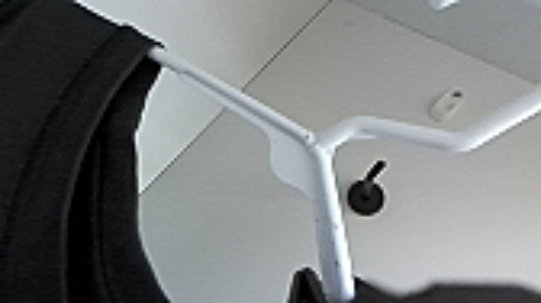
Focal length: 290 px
the surface at (452, 272) distance from lens - 27.1 centimetres
the surface at (310, 236) observed depth - 33.4 centimetres
point-to-point distance the surface at (507, 98)–the surface at (452, 272) - 20.0 centimetres
distance the surface at (513, 272) to the surface at (462, 120) - 15.6 centimetres
the surface at (462, 120) minus the surface at (513, 272) depth - 6.0 centimetres
depth reading for the surface at (507, 98) - 31.5 centimetres
